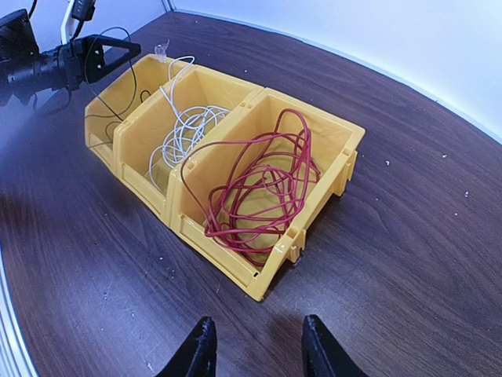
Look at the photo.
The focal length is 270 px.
The range from the camera to the yellow divided tray at pixel [255, 106] is 10.6 in.
According to the wrist camera, the yellow divided tray at pixel [255, 106] sits relative to the claw's center line at 2.2 in up.
